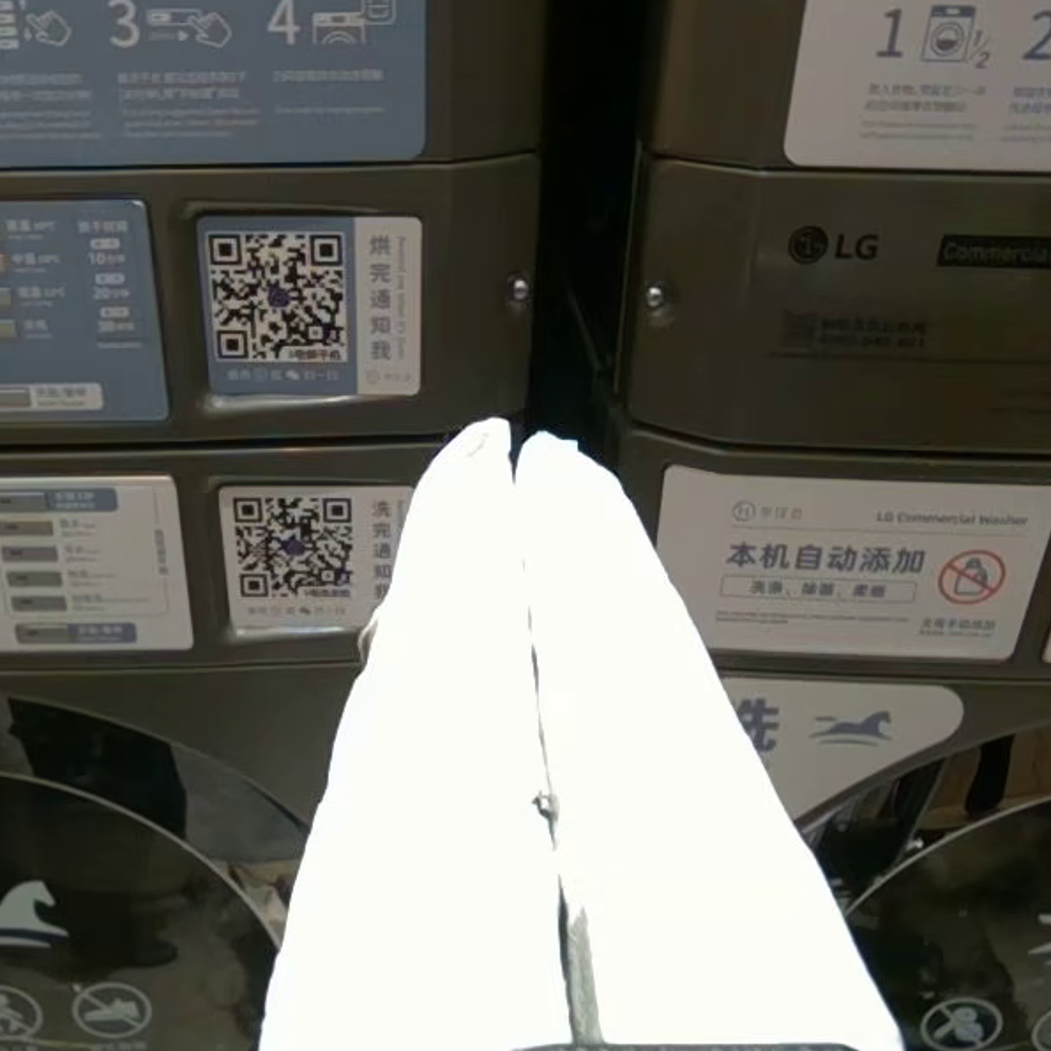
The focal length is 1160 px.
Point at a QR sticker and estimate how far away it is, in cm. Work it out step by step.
Position in the image: (276, 272)
Edges: (209, 296), (348, 296)
Size in pixels = 348 − 209 = 139 px
True size ≈ 6.4 cm
Distance = focal length × true size ÷ size in pixels = 1160 × 6.4 ÷ 139 = 53.4 cm
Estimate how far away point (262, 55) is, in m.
0.478
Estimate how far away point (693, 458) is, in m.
0.575
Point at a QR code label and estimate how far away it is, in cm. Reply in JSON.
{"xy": [308, 532], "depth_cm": 60.1}
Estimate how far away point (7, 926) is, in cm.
78.2
